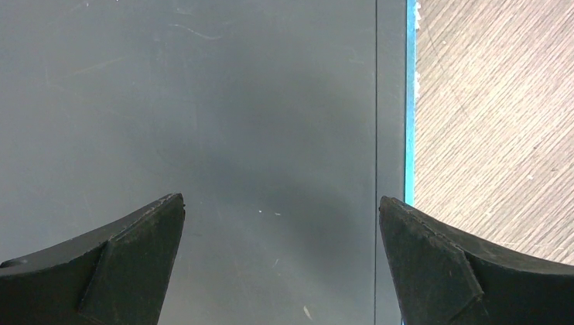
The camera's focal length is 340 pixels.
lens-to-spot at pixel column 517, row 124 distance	0.212 metres
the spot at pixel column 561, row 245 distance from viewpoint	0.215 metres
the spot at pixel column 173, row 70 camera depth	0.196 metres
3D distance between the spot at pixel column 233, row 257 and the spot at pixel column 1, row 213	0.162 metres
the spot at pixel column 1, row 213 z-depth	0.221 metres
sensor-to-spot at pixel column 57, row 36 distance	0.205 metres
